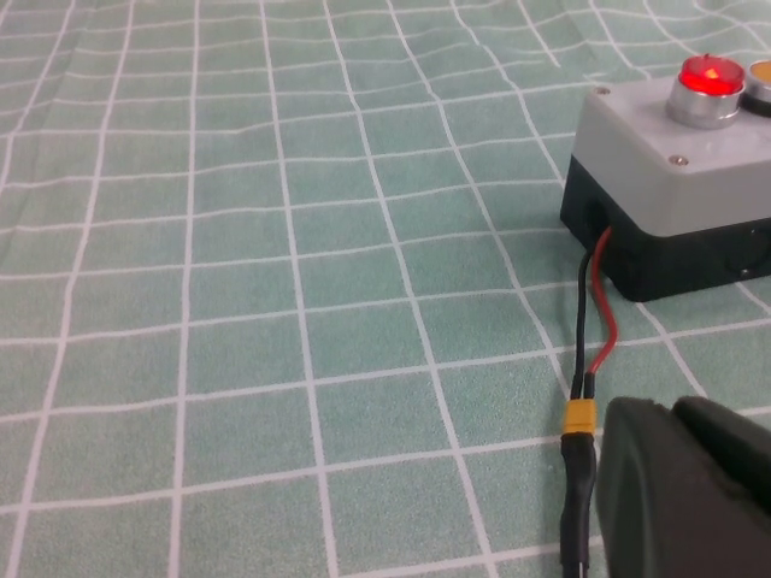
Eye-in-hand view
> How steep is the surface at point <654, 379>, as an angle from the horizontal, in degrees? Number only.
0
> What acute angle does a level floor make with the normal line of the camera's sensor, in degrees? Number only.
42
